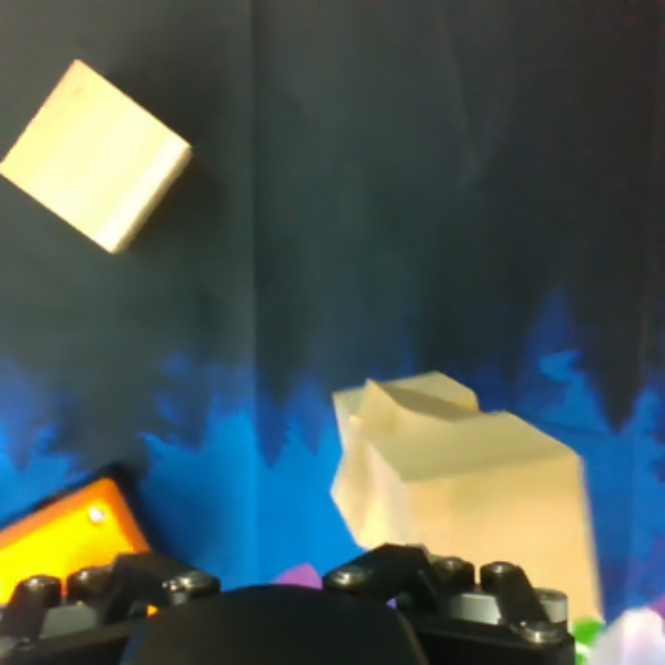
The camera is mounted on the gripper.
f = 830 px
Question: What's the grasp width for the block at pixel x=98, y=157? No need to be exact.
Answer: about 64mm

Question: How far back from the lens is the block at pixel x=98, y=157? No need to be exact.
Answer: about 368mm

